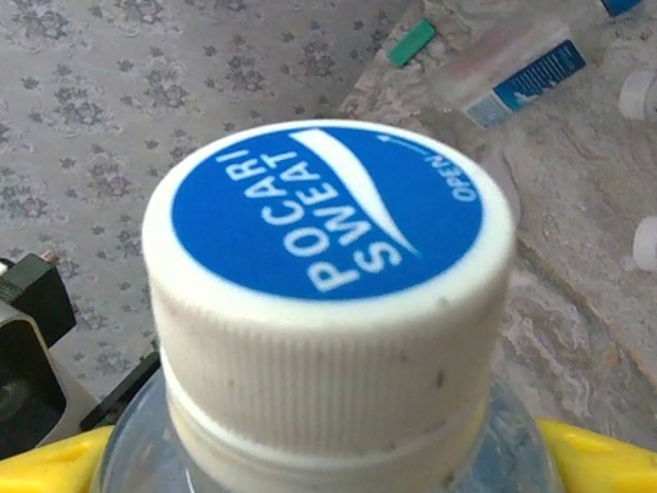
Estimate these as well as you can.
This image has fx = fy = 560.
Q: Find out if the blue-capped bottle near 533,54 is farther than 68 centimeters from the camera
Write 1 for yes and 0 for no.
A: 0
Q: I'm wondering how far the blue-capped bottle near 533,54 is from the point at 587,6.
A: 5.6 centimeters
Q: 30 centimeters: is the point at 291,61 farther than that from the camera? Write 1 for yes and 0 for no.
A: 1
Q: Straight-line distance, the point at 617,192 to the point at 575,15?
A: 13.6 centimeters
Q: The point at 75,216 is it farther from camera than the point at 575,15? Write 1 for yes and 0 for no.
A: 1
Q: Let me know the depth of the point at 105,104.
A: 55.1 centimeters
